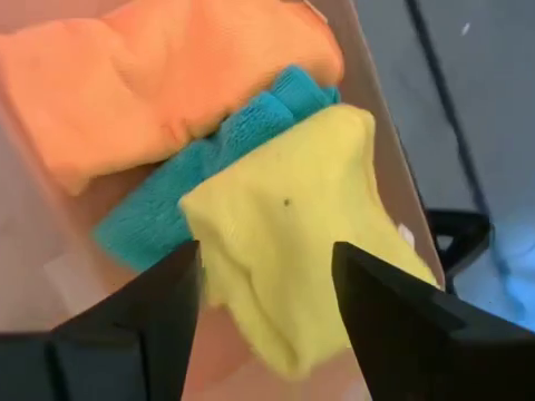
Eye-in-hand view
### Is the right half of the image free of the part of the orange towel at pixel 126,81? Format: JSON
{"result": "yes"}

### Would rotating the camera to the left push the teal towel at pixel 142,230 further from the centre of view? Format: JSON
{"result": "no"}

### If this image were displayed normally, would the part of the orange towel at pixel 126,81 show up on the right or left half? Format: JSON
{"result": "left"}

